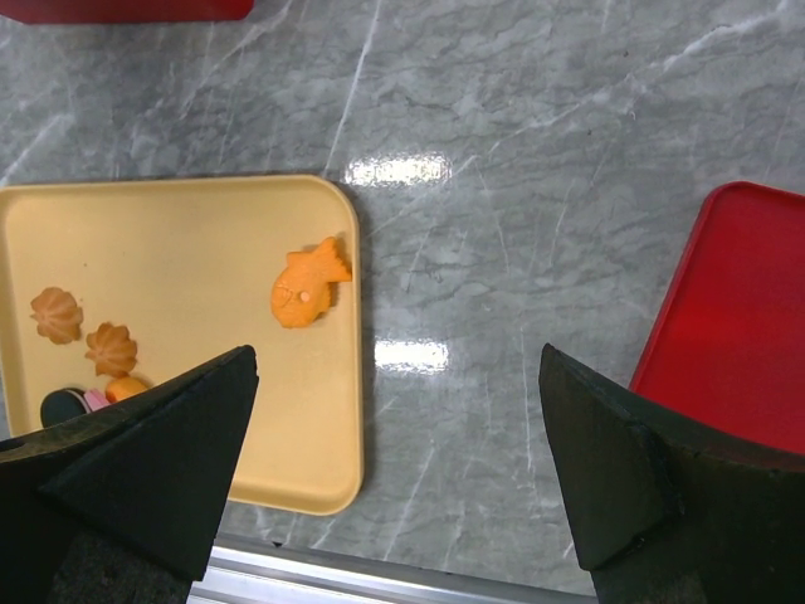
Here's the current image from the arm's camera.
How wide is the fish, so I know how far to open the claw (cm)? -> 5.4 cm wide.
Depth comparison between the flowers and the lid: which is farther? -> My answer is the flowers.
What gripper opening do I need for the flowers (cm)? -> Approximately 4.0 cm.
